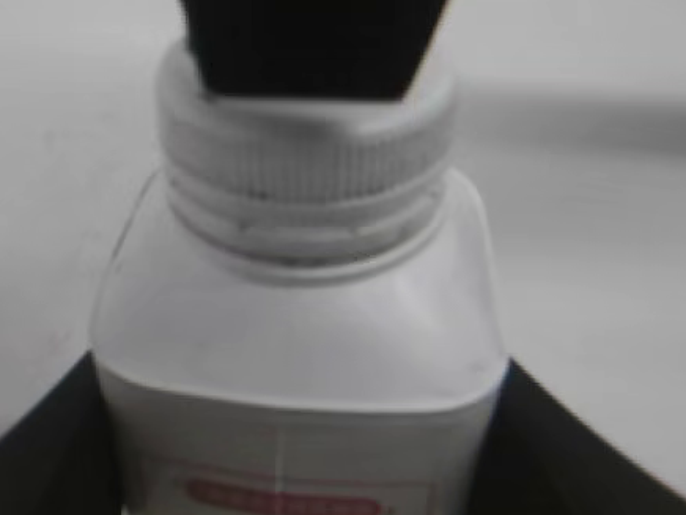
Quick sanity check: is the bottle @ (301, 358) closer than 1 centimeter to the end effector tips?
no

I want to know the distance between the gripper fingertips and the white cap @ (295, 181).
4 centimeters

